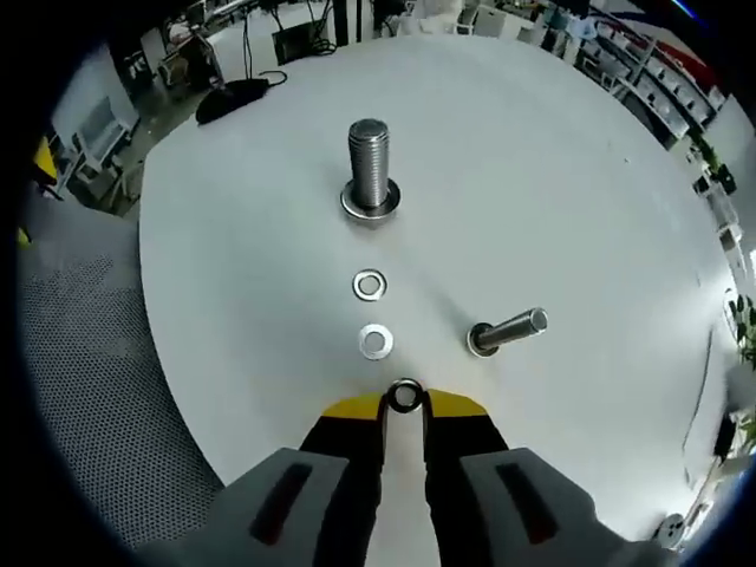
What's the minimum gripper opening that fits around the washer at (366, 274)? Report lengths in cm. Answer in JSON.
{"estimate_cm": 1.9}
